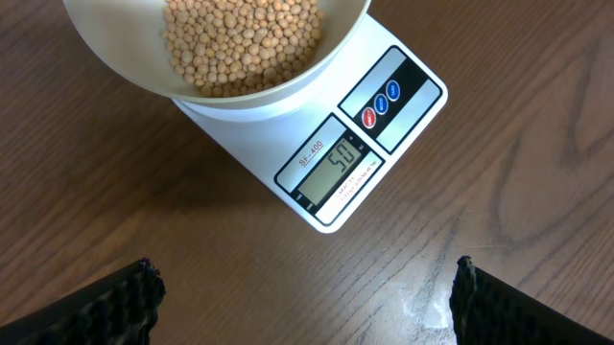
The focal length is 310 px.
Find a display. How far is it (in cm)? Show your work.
Location: (342, 158)
Edge pixels: (307, 197), (353, 147)
Apparent size = √((353 - 307)² + (197 - 147)²) = 68 px
Physical size ≈ 5.2 cm
Distance = focal length × physical size / apparent size = 310 × 5.2 / 68 = 23.7 cm
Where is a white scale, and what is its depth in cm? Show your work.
Location: (320, 152)
Edge pixels: (251, 171), (381, 24)
Apparent size = √((381 - 251)² + (171 - 24)²) = 196 px
Physical size ≈ 15.4 cm
Distance = focal length × physical size / apparent size = 310 × 15.4 / 196 = 24.4 cm
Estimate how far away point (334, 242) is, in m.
0.248
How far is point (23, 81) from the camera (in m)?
0.259
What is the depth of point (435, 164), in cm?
25.5
